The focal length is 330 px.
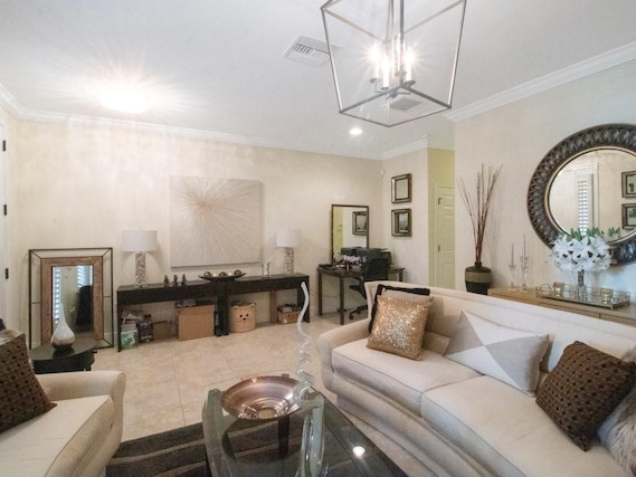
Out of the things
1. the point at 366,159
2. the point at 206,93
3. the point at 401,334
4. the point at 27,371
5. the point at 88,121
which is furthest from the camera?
the point at 366,159

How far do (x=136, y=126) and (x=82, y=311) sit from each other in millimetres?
2251

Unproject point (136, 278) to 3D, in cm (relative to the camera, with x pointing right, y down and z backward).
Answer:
(-217, 48, -397)

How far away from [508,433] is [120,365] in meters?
3.41

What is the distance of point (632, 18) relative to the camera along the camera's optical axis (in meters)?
2.07

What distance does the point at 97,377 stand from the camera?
182 cm

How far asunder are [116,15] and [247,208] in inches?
108

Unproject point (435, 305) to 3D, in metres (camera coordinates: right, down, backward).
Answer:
(0.88, 0.50, -2.44)

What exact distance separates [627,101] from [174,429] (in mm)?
4019

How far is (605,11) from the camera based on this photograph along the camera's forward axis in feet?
6.56

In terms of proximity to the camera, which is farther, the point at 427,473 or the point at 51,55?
the point at 51,55

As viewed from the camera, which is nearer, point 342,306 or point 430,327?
point 430,327

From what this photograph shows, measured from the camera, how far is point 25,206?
141 inches

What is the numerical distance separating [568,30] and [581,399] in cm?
233

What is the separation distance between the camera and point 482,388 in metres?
1.73

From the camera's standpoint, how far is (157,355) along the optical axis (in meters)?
3.53

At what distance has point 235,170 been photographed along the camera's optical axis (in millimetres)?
4578

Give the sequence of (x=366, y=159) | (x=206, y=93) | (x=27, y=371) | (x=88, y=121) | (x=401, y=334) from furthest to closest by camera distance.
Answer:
(x=366, y=159) → (x=88, y=121) → (x=206, y=93) → (x=401, y=334) → (x=27, y=371)

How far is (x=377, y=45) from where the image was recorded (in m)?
1.59

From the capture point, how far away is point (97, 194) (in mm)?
3884

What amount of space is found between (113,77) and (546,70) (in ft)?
12.1

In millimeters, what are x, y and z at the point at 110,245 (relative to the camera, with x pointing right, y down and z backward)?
(-2474, 80, -3945)

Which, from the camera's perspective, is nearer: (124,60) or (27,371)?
(27,371)
